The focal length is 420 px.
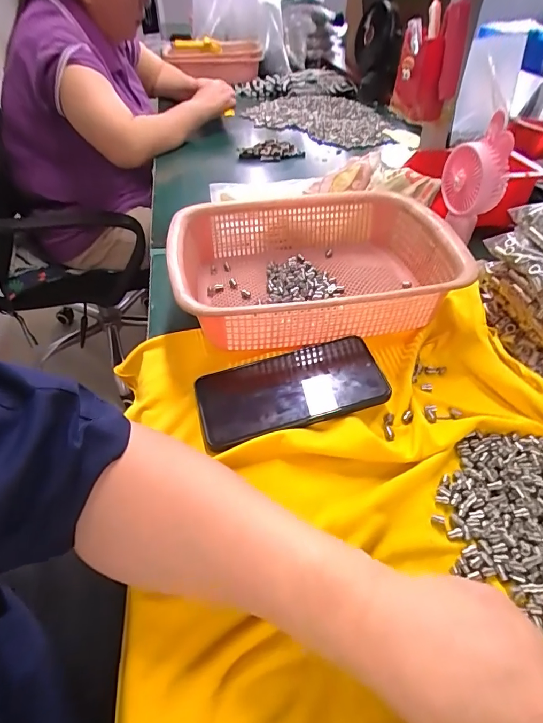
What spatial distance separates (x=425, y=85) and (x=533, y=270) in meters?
0.359

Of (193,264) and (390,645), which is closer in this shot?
(390,645)

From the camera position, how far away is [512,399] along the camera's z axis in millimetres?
372

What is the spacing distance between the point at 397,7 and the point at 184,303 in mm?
1139

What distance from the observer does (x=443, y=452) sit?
1.124 feet

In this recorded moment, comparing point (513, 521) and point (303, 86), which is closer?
point (513, 521)

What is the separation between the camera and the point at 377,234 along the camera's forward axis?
53.4 centimetres

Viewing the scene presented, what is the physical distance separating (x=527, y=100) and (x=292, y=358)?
2.670 feet

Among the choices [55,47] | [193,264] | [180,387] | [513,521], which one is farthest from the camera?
[55,47]

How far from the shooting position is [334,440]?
0.336 meters

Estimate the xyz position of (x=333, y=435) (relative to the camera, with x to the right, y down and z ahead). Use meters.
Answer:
(0.051, 0.060, 0.342)

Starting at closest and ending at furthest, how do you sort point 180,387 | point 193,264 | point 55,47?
point 180,387 → point 193,264 → point 55,47

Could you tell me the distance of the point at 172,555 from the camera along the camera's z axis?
0.790 feet

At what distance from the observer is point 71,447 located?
232mm

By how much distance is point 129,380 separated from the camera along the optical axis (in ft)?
1.409

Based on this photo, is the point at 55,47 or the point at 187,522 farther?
the point at 55,47

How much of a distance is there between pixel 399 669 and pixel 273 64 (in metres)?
1.654

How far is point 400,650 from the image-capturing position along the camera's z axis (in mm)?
199

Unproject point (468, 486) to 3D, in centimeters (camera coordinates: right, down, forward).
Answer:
(15.2, 9.6, 32.3)

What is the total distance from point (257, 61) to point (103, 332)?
99.9cm

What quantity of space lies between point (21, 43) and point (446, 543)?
1.075 metres

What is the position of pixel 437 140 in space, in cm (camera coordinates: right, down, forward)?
(25.4, -33.9, 64.3)

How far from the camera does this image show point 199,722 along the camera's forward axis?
22.7 centimetres
